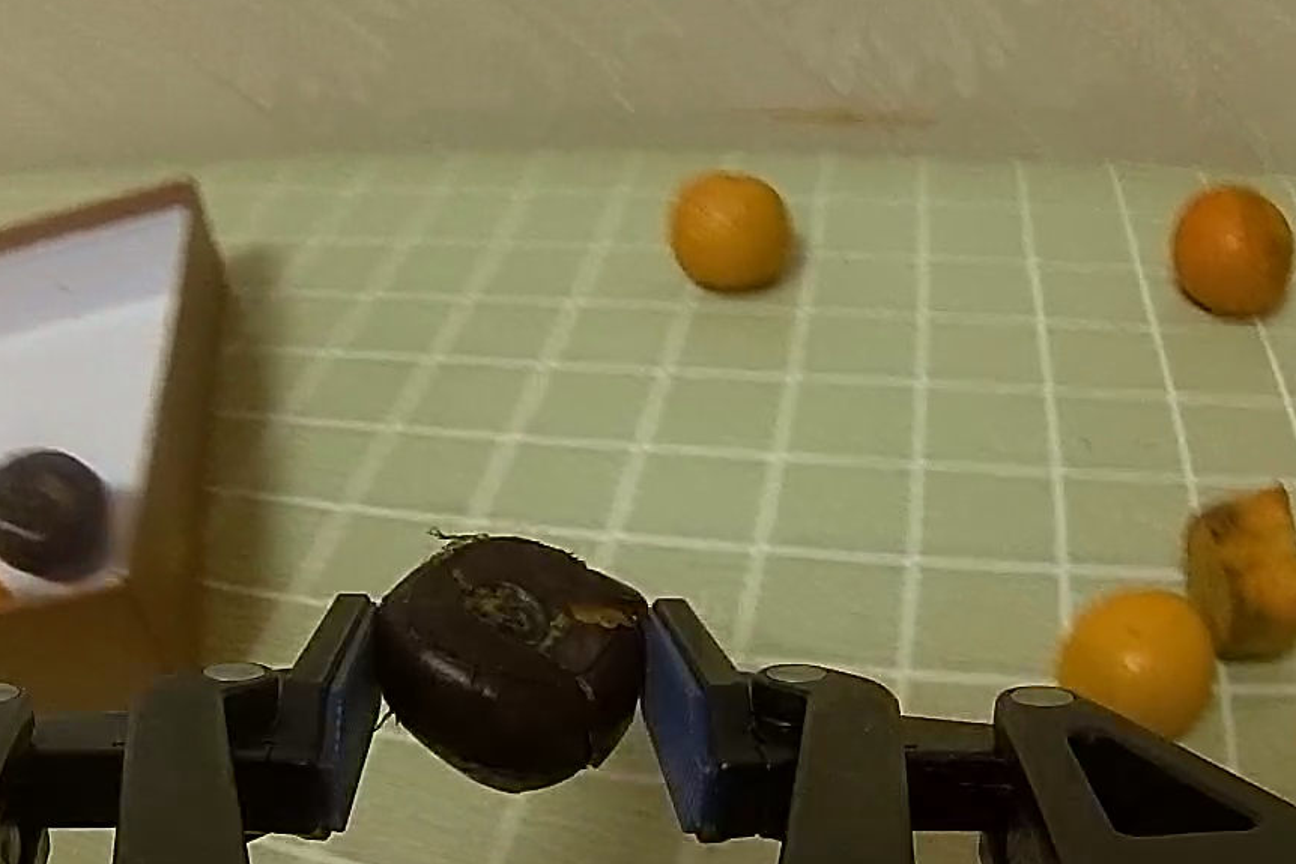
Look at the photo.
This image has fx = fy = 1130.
Would the small squashed orange fruit at (1236, 248) need a longer hook than the wrinkled brown fruit at (510, 655) to pull it in to the camera?
yes

Starting above the small squashed orange fruit at (1236, 248), does the gripper need to move right in the image to reach the wrinkled brown fruit at (510, 655)?
no

If the box drawn around the small squashed orange fruit at (1236, 248) is expanded until it covers the wrinkled brown fruit at (510, 655) too, which vertical edge of the box stays where it was, the right or left one?
right

If the true camera distance of the wrinkled brown fruit at (510, 655) were mistakenly recorded as the distance of the small squashed orange fruit at (1236, 248), would the recorded value for the small squashed orange fruit at (1236, 248) be too low or too high?
too low

